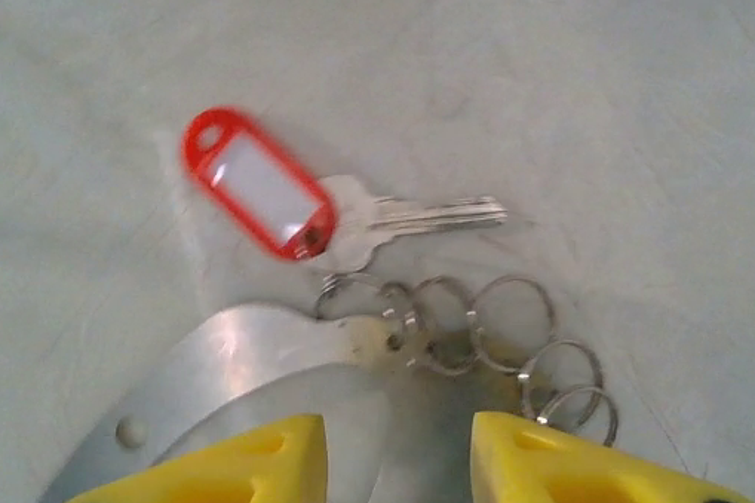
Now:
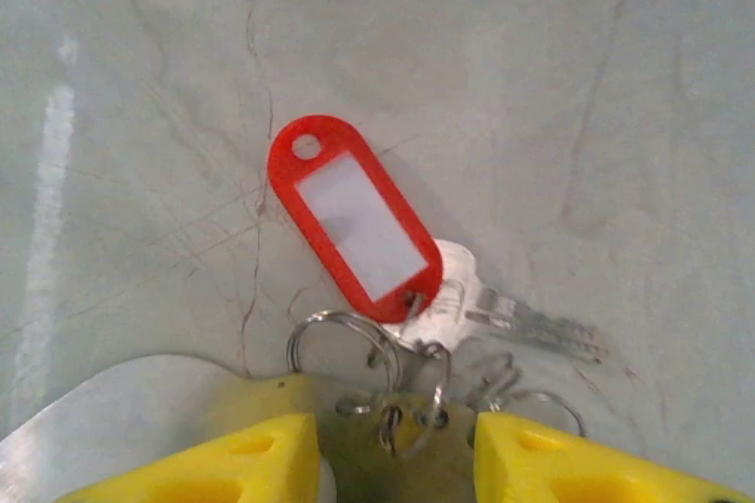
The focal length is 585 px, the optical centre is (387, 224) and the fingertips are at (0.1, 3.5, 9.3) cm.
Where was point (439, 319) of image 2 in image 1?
[347, 240]
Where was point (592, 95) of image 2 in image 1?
out of view
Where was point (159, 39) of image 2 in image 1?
[78, 90]
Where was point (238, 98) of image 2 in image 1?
[146, 113]
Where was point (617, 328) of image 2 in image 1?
[508, 187]
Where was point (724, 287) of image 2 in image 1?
[603, 117]
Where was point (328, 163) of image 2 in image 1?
[227, 144]
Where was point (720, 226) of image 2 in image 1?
[584, 63]
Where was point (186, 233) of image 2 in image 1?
[143, 228]
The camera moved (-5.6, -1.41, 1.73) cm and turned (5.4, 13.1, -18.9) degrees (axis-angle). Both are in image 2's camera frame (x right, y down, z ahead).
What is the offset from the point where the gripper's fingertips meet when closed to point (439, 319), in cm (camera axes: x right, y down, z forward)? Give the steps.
In image 1: (347, 240)
Lens distortion: small
With the camera's turn undone = (347, 240) rotated by (-5.4, -13.1, 18.9) degrees = (197, 259)
Shift in x = 197 - 439 = -242 px
Pixels from centre = 197 - 387 = -190 px
Depth = (focal length * move right - pixels from centre * move ahead) / shift = (585 * (-5.6) - (-190) * 1.73) / (-242) = (-3276 - (-328.7)) / (-242) = -2947.3 / (-242) = 12.2 cm
Right of the camera = (x - centre x) * depth / focal length = (439 - 387) * 12.2 / 585 = 1.1 cm
Down from the camera = (y - centre y) * depth / focal length = (319 - 224) * 12.2 / 585 = 2.0 cm
From the fingertips = (right, down, depth) - fingertips = (1.1, 2.0, 12.2) - (0.1, 3.5, 9.3) = (1.0, -1.5, 2.9) cm
Between the fingers? no
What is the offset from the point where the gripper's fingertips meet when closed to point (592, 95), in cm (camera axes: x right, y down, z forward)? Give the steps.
In image 1: out of view, so can't triangulate
Estimated depth ≈ 13.7 cm
Right of the camera = (x - centre x) * depth / focal length = (592 - 387) * 13.7 / 585 = 4.8 cm
Down from the camera = (y - centre y) * depth / focal length = (95 - 224) * 13.7 / 585 = -3.0 cm
From the fingertips = (right, down, depth) - fingertips = (4.8, -3.0, 13.7) - (0.1, 3.5, 9.3) = (4.7, -6.5, 4.4) cm
Between the fingers? no
